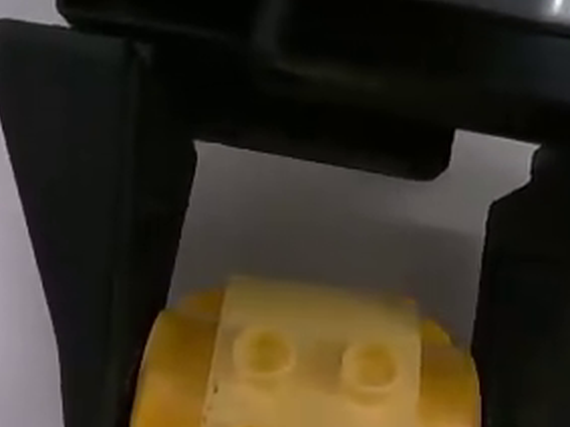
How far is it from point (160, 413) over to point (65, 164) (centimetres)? Roughly 4 centimetres in a straight line.
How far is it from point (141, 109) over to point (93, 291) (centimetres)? Roughly 3 centimetres in a straight line.
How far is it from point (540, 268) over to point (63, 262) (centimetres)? Roughly 7 centimetres in a straight line.
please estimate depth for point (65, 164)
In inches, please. I'd estimate 4 inches.
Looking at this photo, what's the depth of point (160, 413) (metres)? It's about 0.11 metres away.
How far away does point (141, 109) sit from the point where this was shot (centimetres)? Estimated at 11 centimetres.
